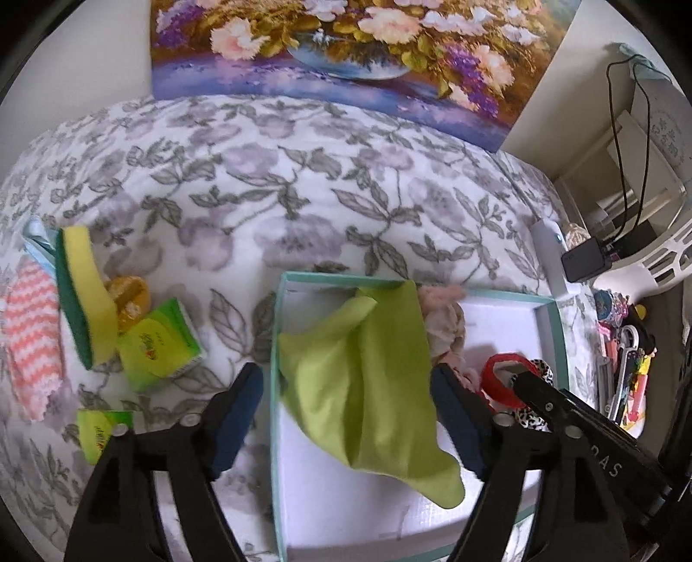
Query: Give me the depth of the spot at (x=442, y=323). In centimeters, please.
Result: 16.7 cm
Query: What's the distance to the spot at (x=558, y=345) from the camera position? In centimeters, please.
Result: 22.5 cm
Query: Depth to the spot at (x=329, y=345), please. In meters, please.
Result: 0.161 m
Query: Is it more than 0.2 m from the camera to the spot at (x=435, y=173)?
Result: yes
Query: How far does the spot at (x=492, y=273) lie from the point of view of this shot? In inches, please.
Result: 10.3 in
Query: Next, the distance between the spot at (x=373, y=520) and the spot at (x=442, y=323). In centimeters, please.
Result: 16.5 cm
